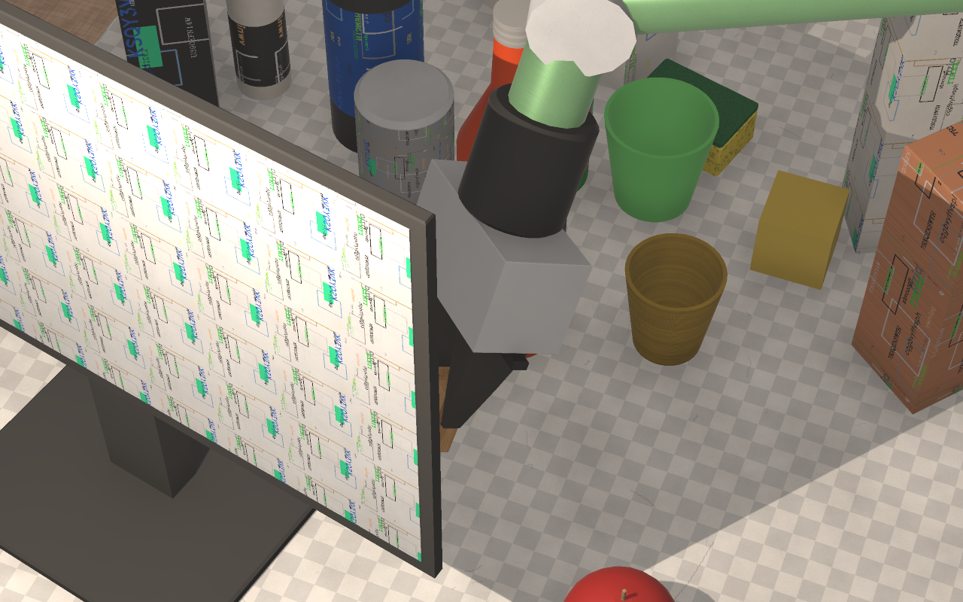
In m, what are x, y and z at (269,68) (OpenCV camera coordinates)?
(-0.171, -0.187, 1.450)

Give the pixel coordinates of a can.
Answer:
(403, 124)

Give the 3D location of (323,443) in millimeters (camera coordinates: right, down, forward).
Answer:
(-89, 80, 1010)

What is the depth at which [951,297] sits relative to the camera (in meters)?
1.18

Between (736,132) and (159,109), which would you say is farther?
(736,132)

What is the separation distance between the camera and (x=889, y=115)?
4.138 feet

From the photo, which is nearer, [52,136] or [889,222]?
[52,136]

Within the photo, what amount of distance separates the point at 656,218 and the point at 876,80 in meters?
0.20

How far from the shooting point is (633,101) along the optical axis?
138.0 centimetres

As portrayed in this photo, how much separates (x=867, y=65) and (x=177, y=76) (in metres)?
0.57

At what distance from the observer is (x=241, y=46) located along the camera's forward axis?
56.43 inches

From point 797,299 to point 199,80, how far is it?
48.3 cm

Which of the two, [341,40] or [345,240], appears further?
[341,40]

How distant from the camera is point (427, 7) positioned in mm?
1549

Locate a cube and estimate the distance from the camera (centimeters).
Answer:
(799, 229), 131.5 centimeters

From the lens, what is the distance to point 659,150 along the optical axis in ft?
4.64

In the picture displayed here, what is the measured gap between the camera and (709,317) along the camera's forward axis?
126.7cm

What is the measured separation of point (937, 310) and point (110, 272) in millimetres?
544

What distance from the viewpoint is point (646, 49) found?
57.76 inches
